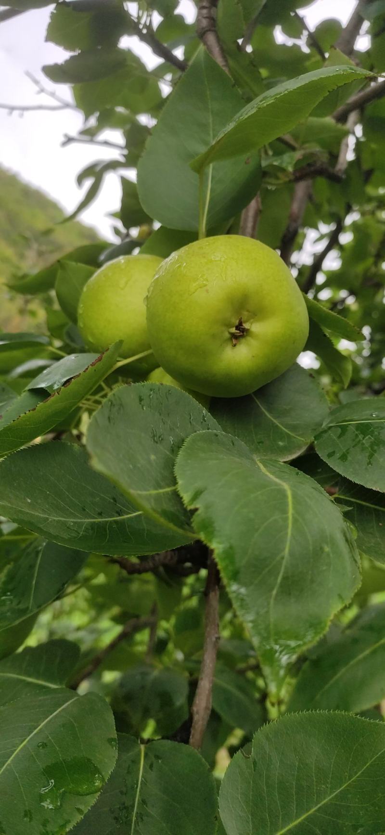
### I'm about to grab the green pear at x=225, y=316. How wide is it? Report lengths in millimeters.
Around 69 mm

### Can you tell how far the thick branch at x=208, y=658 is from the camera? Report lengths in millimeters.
Around 302 mm

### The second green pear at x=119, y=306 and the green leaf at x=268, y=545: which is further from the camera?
The second green pear

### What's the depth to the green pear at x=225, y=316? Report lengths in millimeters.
Around 287 mm

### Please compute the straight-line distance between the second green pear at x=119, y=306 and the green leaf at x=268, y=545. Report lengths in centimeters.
Around 17.4 cm

